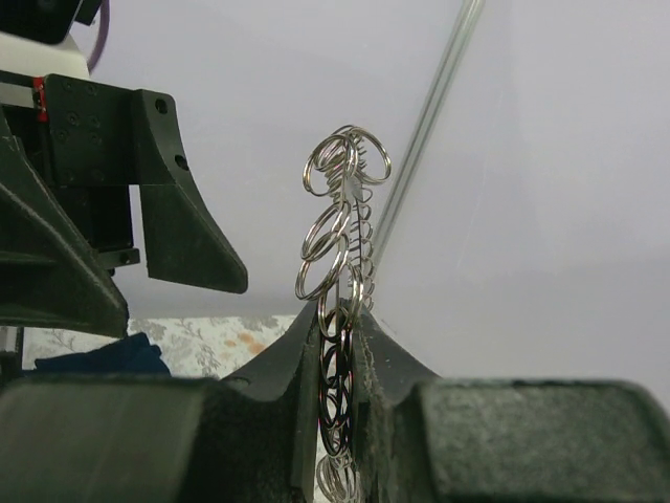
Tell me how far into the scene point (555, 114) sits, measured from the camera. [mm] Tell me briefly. 721 mm, roughly.
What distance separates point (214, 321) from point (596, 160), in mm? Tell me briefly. The distance is about 739 mm.
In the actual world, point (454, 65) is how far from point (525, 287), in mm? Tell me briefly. Close to 506 mm.
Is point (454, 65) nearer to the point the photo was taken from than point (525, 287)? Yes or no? No.
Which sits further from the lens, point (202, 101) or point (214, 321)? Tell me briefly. Point (214, 321), by depth.
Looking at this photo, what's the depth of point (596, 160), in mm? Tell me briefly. Depth: 664 mm.
